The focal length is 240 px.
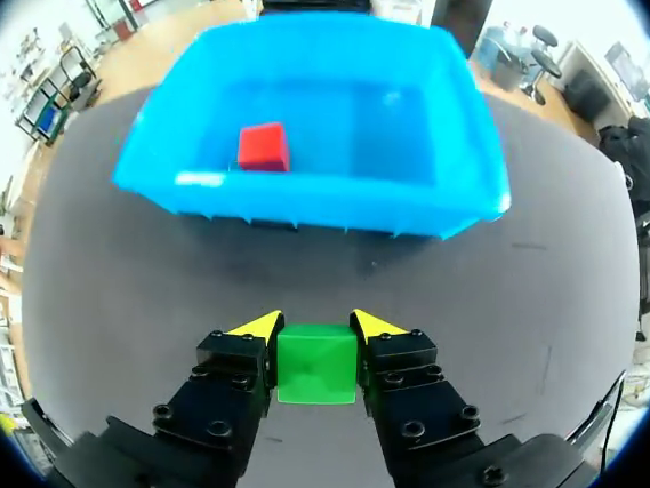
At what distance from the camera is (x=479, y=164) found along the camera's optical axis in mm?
108

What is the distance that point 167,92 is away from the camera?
125 mm

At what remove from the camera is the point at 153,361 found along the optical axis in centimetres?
14.7

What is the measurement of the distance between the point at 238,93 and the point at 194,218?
0.132 m

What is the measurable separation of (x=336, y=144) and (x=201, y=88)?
138mm

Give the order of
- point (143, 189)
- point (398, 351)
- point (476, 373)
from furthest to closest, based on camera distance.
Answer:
point (476, 373) → point (143, 189) → point (398, 351)

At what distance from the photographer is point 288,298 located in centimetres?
15.9

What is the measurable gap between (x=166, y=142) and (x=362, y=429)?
255 mm

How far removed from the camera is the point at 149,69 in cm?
122.6

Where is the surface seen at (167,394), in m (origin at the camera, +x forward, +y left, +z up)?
(0.142, 0.132, -0.131)

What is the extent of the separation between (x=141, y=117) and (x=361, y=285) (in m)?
0.193

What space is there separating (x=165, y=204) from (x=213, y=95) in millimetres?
122

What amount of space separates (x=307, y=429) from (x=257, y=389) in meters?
0.113

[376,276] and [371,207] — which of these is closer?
[371,207]

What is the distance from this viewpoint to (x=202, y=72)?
0.158m

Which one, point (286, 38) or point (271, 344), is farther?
point (286, 38)

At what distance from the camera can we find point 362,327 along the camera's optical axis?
0.314ft

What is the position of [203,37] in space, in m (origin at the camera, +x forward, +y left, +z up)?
(0.137, 0.111, 0.185)

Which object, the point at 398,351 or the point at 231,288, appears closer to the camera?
the point at 398,351

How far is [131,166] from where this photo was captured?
11.3 cm

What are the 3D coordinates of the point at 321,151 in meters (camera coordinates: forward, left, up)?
(0.178, 0.003, 0.072)

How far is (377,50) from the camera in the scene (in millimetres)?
156

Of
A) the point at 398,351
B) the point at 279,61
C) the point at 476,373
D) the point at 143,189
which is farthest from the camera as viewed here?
the point at 279,61
